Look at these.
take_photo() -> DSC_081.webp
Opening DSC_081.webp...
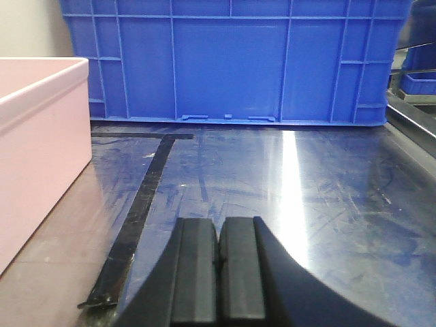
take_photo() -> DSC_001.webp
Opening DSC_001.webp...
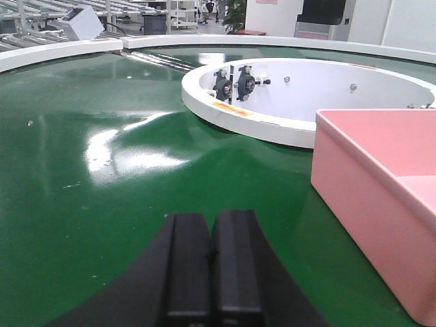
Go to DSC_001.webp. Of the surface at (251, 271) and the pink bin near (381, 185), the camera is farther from the pink bin near (381, 185).
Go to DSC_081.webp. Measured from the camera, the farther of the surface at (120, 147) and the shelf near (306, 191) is the surface at (120, 147).
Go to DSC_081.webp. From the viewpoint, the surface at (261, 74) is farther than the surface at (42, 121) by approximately 18 cm.
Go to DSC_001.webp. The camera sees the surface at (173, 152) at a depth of 51 cm.
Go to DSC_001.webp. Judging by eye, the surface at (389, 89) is 91 cm from the camera.
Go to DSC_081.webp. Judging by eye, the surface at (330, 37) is 40 cm from the camera.
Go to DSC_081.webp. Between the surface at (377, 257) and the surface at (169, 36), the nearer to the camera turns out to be the surface at (377, 257).
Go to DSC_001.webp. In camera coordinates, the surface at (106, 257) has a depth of 32 cm.
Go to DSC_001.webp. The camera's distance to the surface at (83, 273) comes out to 30 cm.
